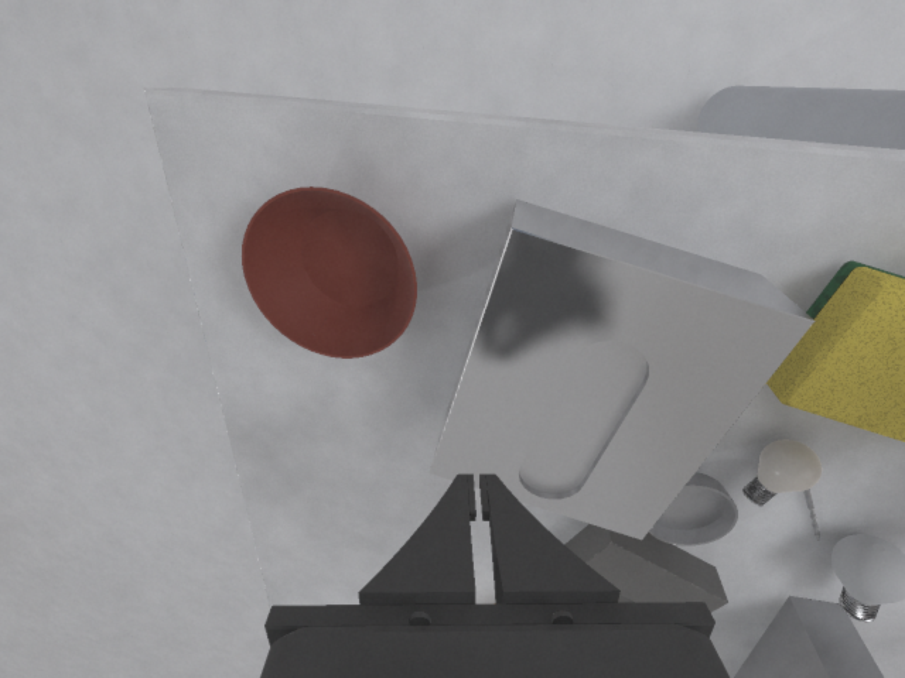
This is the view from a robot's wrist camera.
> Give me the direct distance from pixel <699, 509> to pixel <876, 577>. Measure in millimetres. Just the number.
84
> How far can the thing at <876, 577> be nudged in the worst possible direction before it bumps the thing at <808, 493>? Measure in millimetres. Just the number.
7
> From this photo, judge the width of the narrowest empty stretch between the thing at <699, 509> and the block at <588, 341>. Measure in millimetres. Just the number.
13
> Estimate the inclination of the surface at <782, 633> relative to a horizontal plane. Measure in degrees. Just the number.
90
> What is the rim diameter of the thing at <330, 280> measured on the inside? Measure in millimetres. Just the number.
78
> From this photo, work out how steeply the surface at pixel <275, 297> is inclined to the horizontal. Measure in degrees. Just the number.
63
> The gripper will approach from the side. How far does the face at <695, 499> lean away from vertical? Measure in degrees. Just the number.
90
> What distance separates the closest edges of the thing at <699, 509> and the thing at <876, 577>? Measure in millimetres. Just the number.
57
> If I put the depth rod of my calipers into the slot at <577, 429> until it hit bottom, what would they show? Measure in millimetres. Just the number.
4
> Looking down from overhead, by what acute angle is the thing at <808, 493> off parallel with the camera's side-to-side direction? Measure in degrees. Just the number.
63
